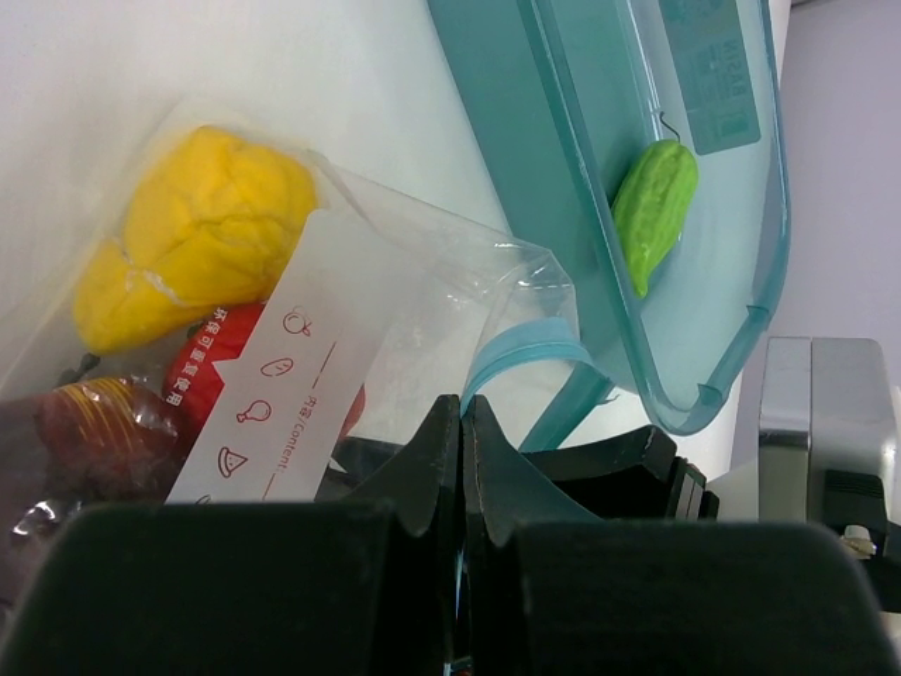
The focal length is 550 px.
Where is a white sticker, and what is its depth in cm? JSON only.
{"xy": [271, 433], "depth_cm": 16.2}
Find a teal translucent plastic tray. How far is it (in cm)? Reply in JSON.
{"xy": [568, 83], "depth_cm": 22.9}
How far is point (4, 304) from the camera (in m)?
0.174
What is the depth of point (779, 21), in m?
0.617
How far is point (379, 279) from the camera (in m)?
0.187
